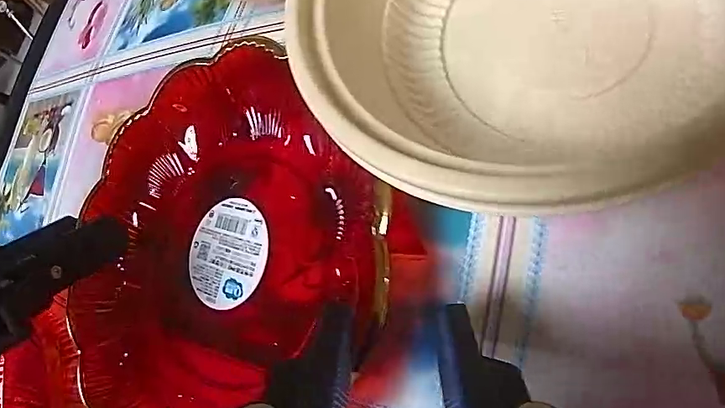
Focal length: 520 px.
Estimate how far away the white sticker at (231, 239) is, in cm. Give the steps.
Physical size: about 4.4 cm
Edges: (214, 310), (242, 198)
Apparent size = sqrt((242 - 214)^2 + (310 - 198)^2) = 115 px
Depth = focal length * physical size / apparent size = 520 * 4.4 / 115 = 19.9 cm
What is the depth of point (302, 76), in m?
0.132
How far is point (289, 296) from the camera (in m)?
0.171
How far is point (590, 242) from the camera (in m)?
0.131
